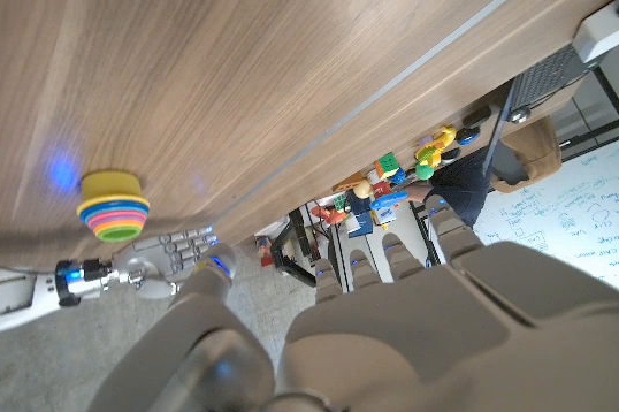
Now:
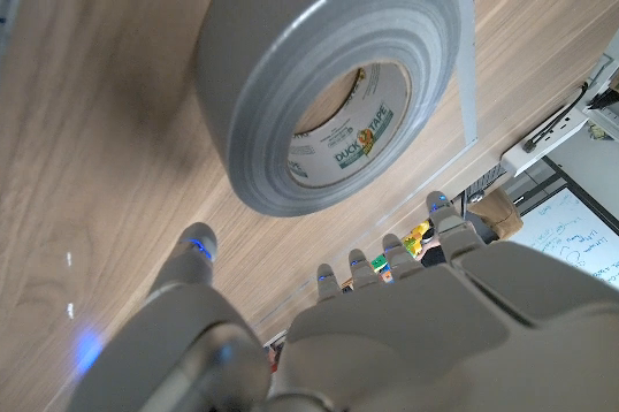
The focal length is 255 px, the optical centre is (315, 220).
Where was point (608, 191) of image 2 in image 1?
out of view
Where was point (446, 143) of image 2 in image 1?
out of view
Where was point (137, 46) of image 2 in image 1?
out of view
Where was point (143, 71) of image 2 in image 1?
out of view
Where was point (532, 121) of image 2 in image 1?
out of view
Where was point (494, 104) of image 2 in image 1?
out of view
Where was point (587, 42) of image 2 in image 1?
out of view
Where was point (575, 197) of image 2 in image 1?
out of view
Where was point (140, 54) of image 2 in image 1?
out of view
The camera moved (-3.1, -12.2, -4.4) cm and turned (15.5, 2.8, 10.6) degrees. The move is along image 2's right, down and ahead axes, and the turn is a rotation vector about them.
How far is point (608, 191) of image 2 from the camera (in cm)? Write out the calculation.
Match in image 1: out of view, so can't triangulate
Estimated depth ~ 160.2 cm
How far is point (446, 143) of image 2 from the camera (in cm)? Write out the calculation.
Match in image 1: out of view, so can't triangulate
Estimated depth ~ 35.0 cm
